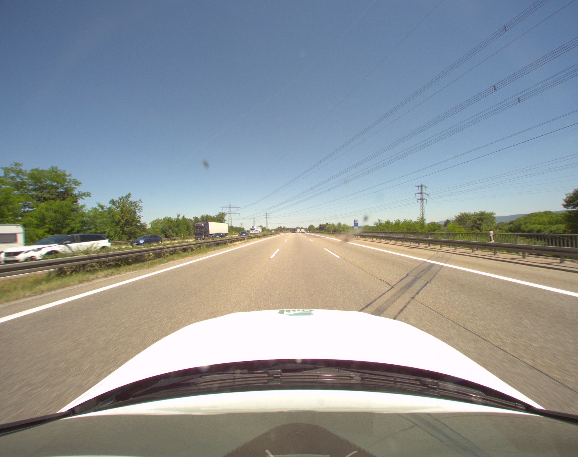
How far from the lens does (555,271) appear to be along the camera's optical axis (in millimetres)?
7150

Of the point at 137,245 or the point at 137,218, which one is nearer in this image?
the point at 137,245

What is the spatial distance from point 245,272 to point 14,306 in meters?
5.29

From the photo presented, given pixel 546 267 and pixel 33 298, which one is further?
pixel 546 267

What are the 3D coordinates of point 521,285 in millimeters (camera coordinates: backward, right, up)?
(-5476, 5794, -1457)

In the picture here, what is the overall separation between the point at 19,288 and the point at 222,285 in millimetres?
5490

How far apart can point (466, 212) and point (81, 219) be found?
91820mm

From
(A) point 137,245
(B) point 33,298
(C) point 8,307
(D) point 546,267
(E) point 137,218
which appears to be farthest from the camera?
(E) point 137,218

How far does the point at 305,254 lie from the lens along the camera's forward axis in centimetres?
1317

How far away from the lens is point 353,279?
6.42 meters

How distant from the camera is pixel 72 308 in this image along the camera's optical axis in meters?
4.41

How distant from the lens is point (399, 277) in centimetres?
658

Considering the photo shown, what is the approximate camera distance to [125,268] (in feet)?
29.3

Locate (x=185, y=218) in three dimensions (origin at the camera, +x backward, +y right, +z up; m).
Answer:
(-60.32, -29.97, 2.45)

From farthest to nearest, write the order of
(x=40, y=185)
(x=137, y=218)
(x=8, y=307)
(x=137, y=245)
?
(x=137, y=218)
(x=40, y=185)
(x=137, y=245)
(x=8, y=307)

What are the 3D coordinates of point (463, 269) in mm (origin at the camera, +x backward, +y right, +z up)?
(-7712, 6069, -1471)

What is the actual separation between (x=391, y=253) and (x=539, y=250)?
600cm

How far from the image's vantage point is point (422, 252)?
13458 millimetres

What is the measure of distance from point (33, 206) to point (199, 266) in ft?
113

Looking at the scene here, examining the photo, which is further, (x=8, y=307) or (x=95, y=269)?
(x=95, y=269)

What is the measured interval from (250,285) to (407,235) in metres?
19.7

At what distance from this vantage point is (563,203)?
193 feet

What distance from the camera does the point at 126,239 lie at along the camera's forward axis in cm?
1575
